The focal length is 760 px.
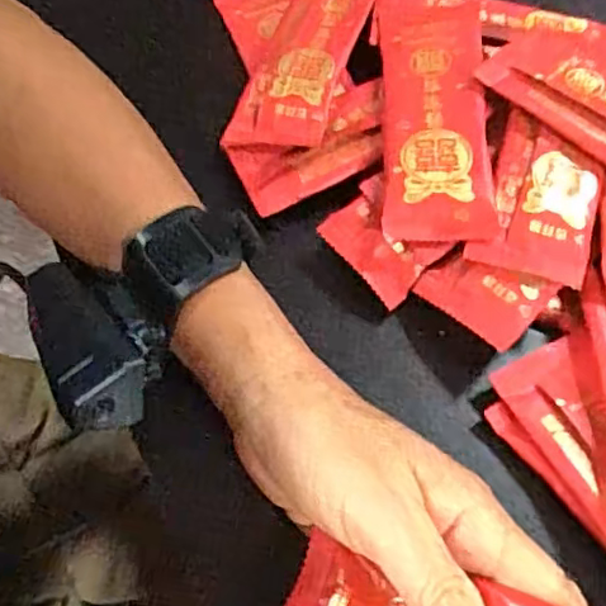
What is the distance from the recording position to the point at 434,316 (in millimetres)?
328

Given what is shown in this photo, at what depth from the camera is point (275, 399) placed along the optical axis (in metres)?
0.26

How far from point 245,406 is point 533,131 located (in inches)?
7.08

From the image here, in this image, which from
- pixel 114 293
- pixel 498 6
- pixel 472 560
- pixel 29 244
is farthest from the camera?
pixel 29 244

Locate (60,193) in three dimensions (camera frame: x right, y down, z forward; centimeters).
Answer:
(-10.3, -4.6, 31.8)

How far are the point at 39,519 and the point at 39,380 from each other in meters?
0.09

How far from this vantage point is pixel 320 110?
1.159 feet

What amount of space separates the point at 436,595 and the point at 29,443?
314 mm

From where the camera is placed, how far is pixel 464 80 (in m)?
0.35

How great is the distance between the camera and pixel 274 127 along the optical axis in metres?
0.35

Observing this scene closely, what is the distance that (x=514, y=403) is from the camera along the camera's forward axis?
0.31m

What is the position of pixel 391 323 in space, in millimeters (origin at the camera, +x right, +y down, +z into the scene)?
(39, 9, 334)

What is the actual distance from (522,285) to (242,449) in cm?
13.3

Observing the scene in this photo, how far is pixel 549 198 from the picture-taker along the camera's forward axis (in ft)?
1.06

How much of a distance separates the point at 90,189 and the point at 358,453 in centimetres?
15.6

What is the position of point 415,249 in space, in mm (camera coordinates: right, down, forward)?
(49, -23, 329)

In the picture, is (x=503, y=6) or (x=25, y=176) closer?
(x=25, y=176)

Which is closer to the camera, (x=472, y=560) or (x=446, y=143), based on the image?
(x=472, y=560)

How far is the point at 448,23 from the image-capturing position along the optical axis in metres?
0.37

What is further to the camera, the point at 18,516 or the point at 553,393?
the point at 18,516

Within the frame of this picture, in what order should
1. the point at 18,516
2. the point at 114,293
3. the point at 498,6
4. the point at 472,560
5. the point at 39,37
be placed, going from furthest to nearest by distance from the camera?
the point at 18,516 > the point at 498,6 > the point at 39,37 > the point at 114,293 > the point at 472,560

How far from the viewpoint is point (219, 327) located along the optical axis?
27.7 centimetres

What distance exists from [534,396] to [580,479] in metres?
0.04
